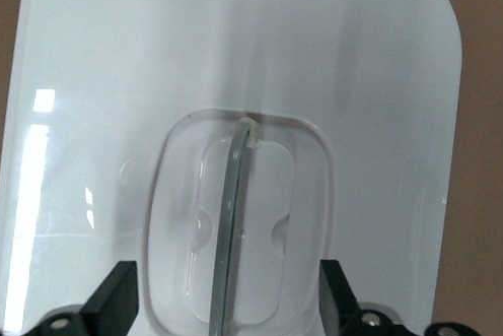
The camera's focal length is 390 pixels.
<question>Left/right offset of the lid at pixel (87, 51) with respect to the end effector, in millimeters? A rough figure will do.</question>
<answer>66 millimeters left</answer>
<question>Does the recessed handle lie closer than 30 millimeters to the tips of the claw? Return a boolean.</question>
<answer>False</answer>
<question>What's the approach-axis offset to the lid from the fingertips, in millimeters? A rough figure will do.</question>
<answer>25 millimeters</answer>
